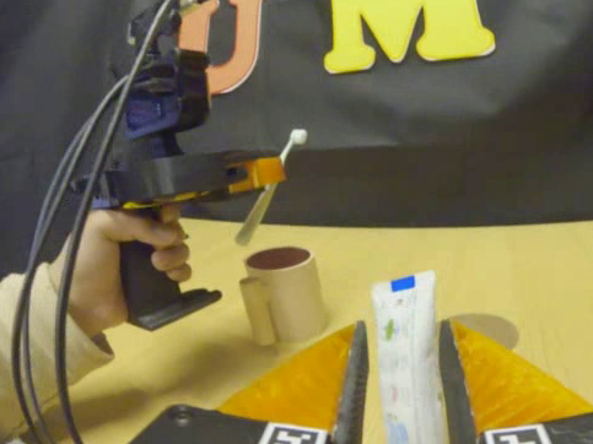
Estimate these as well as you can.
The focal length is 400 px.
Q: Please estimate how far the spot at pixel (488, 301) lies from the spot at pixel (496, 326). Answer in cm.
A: 5.9
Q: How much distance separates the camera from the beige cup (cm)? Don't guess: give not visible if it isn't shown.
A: 38.8
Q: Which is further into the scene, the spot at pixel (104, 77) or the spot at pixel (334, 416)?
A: spot at pixel (104, 77)
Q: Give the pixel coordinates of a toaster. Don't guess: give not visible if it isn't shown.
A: not visible
